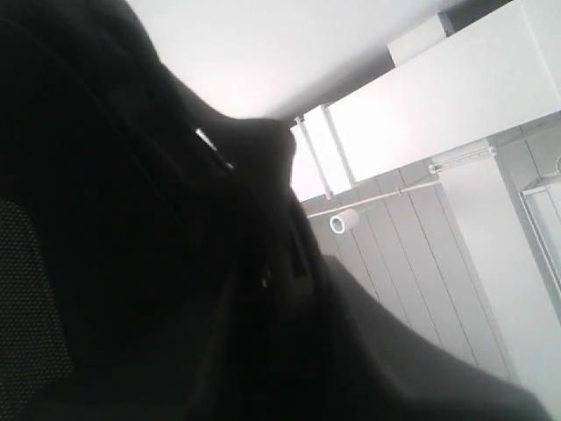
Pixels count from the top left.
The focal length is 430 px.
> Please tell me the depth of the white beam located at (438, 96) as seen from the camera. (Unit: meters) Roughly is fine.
Around 2.72 m.
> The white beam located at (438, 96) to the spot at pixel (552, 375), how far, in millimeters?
Around 1788 mm.
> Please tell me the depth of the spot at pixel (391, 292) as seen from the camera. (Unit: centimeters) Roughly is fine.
Around 514 cm.
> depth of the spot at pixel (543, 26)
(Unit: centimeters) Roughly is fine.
Around 218 cm.
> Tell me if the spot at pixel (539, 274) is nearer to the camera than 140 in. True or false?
True.
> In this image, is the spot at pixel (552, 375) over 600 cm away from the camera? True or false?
False.
